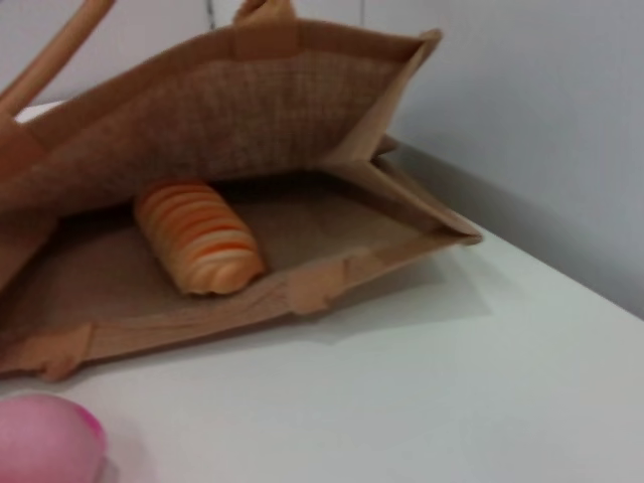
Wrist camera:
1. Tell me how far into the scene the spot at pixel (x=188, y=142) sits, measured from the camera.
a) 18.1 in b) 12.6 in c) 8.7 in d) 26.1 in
a
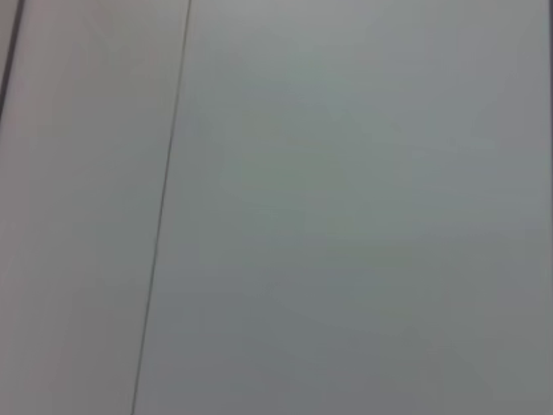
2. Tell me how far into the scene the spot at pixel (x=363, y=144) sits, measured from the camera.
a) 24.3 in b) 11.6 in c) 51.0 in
a
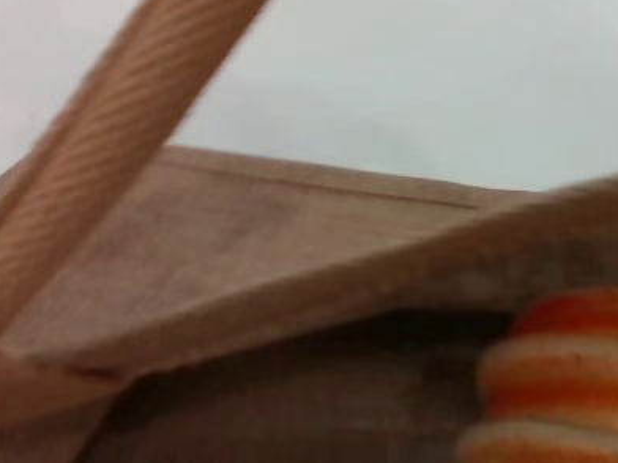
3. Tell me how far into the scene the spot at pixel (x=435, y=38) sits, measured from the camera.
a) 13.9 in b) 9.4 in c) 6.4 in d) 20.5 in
d
